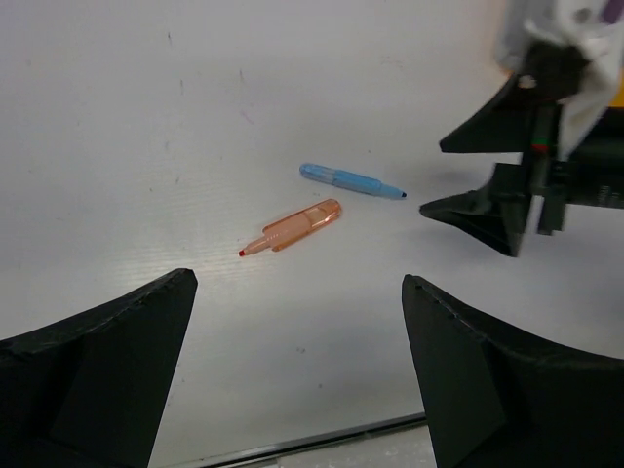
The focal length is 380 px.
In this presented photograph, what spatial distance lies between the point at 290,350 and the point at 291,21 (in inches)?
14.23

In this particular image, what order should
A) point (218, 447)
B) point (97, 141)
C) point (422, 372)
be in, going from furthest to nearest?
1. point (97, 141)
2. point (218, 447)
3. point (422, 372)

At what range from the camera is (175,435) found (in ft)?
1.172

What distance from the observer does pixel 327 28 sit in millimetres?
437

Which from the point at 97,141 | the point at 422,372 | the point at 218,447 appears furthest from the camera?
the point at 97,141

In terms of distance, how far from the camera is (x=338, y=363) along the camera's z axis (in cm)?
38.6

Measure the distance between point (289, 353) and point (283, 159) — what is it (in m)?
0.200

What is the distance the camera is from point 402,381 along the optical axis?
1.287 feet

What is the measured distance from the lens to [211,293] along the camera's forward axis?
1.243 ft

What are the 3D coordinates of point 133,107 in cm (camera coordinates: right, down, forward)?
(-18.6, -13.5, 39.5)

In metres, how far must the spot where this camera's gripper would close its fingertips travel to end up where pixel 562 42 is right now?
0.142

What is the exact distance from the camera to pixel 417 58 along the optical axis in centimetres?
44.7

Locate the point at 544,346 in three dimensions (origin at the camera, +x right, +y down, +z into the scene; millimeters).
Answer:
(48, 23, 79)

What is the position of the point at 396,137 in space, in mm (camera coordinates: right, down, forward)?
(94, -112, 429)

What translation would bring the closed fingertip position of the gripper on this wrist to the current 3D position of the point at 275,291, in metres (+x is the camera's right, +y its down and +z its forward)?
(-0.031, 0.037, 0.238)

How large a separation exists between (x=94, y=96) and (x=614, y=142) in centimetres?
44.1

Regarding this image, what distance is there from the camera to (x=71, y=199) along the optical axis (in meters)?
0.374

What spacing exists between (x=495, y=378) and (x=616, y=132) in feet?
0.658

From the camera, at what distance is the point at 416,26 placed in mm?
453

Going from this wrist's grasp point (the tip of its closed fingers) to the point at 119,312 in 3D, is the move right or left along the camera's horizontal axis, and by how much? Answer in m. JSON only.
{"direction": "left", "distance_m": 0.044}

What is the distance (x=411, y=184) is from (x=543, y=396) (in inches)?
15.02

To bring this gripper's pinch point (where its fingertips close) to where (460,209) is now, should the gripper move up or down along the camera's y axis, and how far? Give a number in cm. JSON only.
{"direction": "up", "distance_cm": 3.7}

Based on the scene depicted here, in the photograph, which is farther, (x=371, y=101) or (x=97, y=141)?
(x=371, y=101)

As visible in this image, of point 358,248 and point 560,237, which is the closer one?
point 358,248

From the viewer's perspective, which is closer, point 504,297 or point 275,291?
point 275,291

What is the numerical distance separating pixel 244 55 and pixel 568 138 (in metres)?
0.340

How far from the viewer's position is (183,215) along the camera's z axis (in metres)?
0.386
